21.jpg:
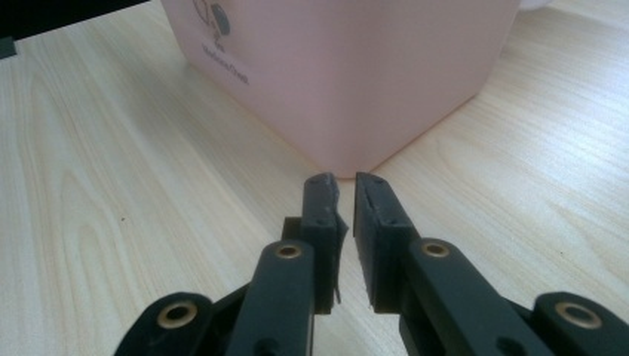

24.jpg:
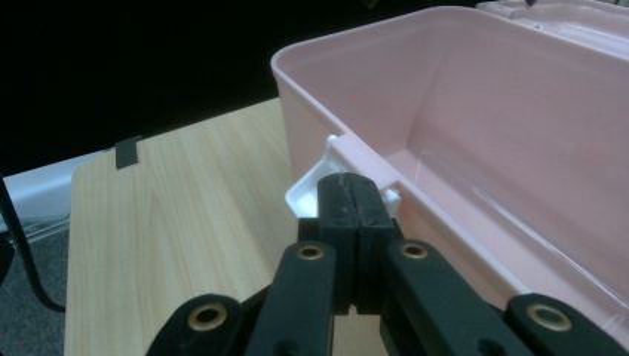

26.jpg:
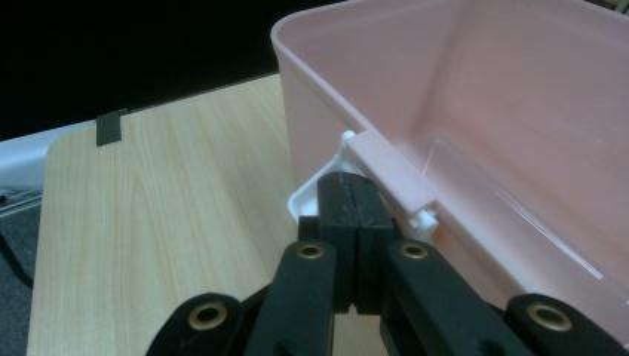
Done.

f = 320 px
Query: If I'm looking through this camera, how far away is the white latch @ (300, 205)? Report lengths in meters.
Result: The camera sees the white latch @ (300, 205) at a depth of 0.096 metres.
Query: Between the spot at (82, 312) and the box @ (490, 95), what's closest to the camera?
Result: Comparing the spot at (82, 312) with the box @ (490, 95), the nearer to the camera is the spot at (82, 312).
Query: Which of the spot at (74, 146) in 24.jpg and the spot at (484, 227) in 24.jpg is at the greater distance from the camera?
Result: Between the spot at (74, 146) in 24.jpg and the spot at (484, 227) in 24.jpg, the one lying at greater depth is the spot at (74, 146) in 24.jpg.
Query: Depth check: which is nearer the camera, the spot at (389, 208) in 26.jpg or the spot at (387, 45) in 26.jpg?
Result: Checking the spot at (389, 208) in 26.jpg against the spot at (387, 45) in 26.jpg, the one with less depth is the spot at (389, 208) in 26.jpg.
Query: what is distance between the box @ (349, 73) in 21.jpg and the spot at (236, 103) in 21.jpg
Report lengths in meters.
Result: The box @ (349, 73) in 21.jpg and the spot at (236, 103) in 21.jpg are 0.129 metres apart.
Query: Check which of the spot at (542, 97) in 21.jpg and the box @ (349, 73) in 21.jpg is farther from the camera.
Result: From the camera's viewpoint, the farther of the spot at (542, 97) in 21.jpg and the box @ (349, 73) in 21.jpg is the spot at (542, 97) in 21.jpg.
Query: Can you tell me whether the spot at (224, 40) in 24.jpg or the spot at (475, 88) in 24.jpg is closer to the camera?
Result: Between the spot at (224, 40) in 24.jpg and the spot at (475, 88) in 24.jpg, the one closer to the camera is the spot at (475, 88) in 24.jpg.
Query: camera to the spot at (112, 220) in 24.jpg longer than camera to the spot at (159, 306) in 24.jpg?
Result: Yes.
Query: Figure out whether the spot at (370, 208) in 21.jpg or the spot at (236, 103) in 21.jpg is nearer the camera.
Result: Of the spot at (370, 208) in 21.jpg and the spot at (236, 103) in 21.jpg, the one nearer the lens is the spot at (370, 208) in 21.jpg.
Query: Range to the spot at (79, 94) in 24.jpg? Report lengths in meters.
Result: The spot at (79, 94) in 24.jpg sits 0.441 metres from the camera.
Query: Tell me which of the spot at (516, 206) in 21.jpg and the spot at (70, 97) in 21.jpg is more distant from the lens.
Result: Between the spot at (70, 97) in 21.jpg and the spot at (516, 206) in 21.jpg, the one that lies farther from the camera is the spot at (70, 97) in 21.jpg.
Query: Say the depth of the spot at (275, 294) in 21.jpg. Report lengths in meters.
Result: The camera is separated from the spot at (275, 294) in 21.jpg by 0.057 metres.
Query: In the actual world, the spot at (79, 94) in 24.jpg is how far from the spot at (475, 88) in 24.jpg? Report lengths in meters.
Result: The distance of the spot at (79, 94) in 24.jpg from the spot at (475, 88) in 24.jpg is about 0.490 metres.
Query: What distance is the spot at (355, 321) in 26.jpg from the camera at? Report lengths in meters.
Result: The estimated depth of the spot at (355, 321) in 26.jpg from the camera is 0.184 metres.
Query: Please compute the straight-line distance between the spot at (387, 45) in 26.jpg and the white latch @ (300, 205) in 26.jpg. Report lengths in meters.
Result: A straight line from the spot at (387, 45) in 26.jpg to the white latch @ (300, 205) in 26.jpg would be 0.150 metres long.
